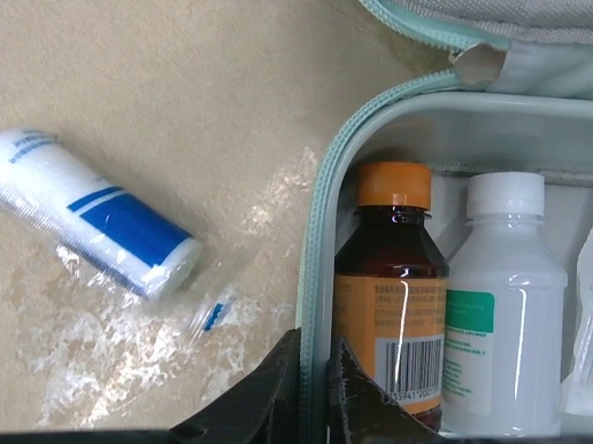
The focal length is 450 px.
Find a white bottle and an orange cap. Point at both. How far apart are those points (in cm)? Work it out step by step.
White bottle: pixel (507, 279), depth: about 15.9 cm
Orange cap: pixel (389, 184), depth: about 15.5 cm
Offset across the image: about 5.4 cm
Depth offset = 15.9 - 15.5 = 0.4 cm
Total distance = sqrt(offset across the image^2 + depth offset^2) = sqrt(5.4^2 + 0.4^2) = 5.4 cm
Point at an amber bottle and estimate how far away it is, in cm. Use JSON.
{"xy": [392, 271], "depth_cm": 15.0}
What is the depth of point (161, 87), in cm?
19.3
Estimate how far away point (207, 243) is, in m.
0.198
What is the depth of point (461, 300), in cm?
16.5
